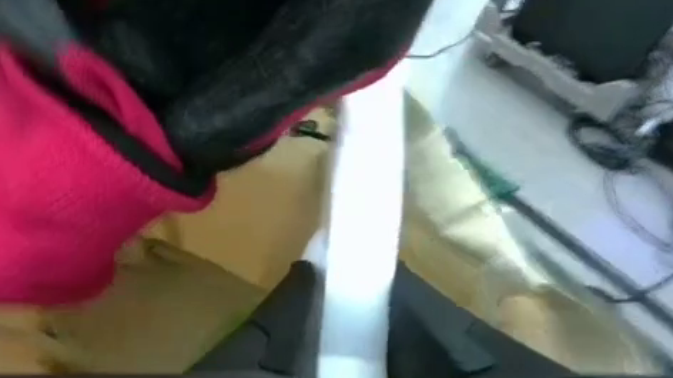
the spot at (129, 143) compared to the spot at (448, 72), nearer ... spot at (129, 143)
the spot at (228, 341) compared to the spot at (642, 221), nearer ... spot at (228, 341)
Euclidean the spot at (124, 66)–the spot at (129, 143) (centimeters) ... 1.6
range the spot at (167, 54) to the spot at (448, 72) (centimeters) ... 215.7
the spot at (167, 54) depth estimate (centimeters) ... 9.5
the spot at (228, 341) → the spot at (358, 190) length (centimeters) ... 4.4
